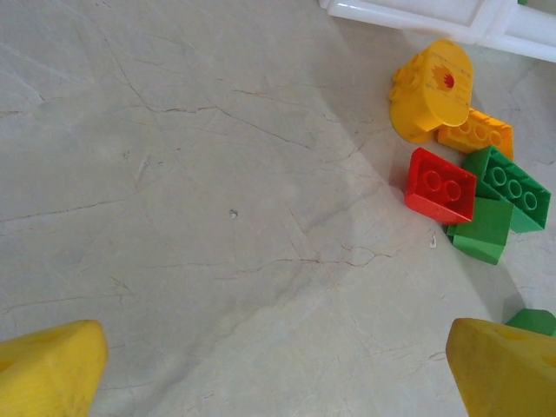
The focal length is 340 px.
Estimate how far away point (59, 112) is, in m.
0.159
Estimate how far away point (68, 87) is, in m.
0.163
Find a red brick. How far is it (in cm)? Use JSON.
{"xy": [439, 185], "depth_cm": 20.8}
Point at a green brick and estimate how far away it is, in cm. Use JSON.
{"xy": [509, 185], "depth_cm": 23.9}
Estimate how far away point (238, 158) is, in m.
0.188
